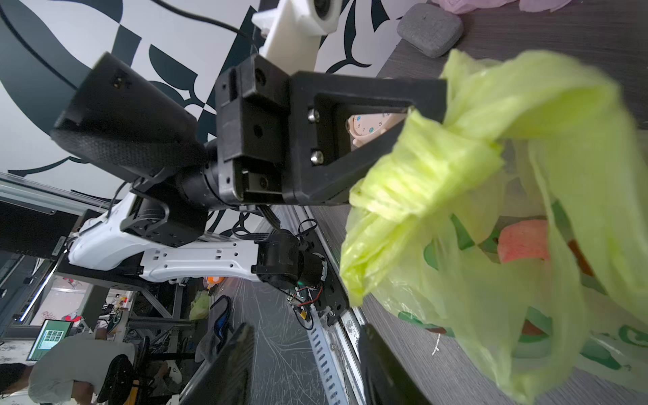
**Question:** Quick one: depth of the spot at (232, 63)?
**Answer:** 49.6 cm

**Question:** How much further from the camera does the spot at (128, 217) appear to be than the spot at (572, 87)?
**Answer:** 17.7 cm

**Question:** Judging by depth only, is the spot at (89, 125) nearer to the viewer than the spot at (175, 252)?
**Answer:** Yes

**Question:** Along the viewing direction, how far away is the spot at (144, 144)?
**Answer:** 13.1 cm

**Question:** Is the spot at (118, 271) more than 20 cm from where the picture was taken?
**Answer:** Yes

**Question:** For the log: distance between the spot at (144, 144) and the spot at (572, 87)?
**Answer:** 17.3 cm

